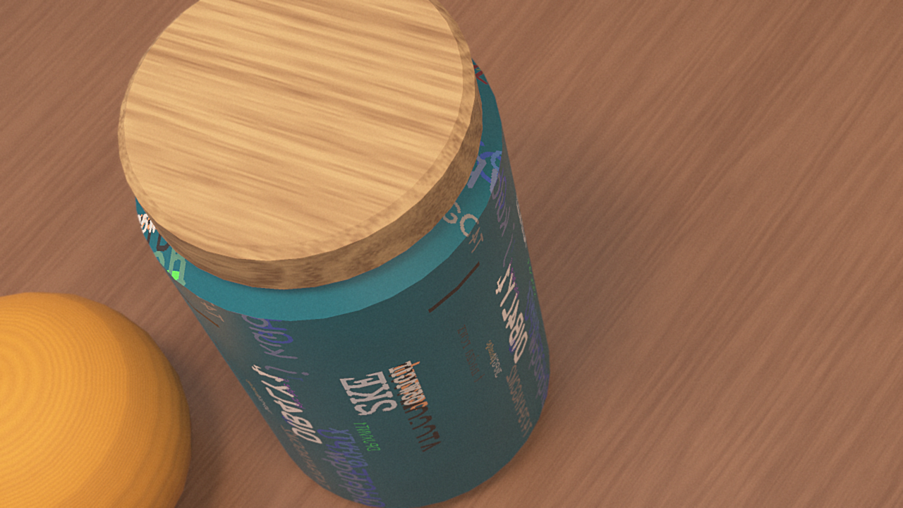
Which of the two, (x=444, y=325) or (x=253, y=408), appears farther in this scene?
(x=253, y=408)

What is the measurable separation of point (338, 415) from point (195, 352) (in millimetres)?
102

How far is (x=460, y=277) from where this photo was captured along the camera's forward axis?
280 millimetres

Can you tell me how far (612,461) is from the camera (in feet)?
1.193

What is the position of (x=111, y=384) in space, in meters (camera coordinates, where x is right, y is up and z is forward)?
(-0.079, -0.030, 0.329)

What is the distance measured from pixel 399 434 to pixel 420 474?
0.025m

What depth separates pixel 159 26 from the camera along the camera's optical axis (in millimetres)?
461

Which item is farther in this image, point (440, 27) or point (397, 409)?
point (397, 409)

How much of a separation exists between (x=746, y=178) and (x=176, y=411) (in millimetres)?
171

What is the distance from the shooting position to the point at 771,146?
403mm

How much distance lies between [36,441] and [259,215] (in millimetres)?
97

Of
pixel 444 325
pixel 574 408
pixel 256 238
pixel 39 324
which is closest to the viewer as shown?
pixel 256 238

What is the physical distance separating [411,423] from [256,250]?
7.6cm

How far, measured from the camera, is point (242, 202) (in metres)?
0.260

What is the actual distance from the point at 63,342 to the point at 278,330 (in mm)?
80

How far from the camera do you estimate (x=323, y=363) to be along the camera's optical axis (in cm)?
28.5

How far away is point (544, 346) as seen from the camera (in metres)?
0.358

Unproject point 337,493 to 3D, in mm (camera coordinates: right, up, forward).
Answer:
(-29, -61, 362)

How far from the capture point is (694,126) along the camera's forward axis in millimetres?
411

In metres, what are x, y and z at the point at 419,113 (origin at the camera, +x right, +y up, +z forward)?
(-0.006, 0.026, 0.264)

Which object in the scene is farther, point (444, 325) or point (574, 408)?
point (574, 408)

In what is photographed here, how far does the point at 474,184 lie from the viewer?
10.82 inches

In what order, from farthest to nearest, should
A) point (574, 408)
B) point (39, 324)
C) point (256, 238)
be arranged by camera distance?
point (574, 408) → point (39, 324) → point (256, 238)
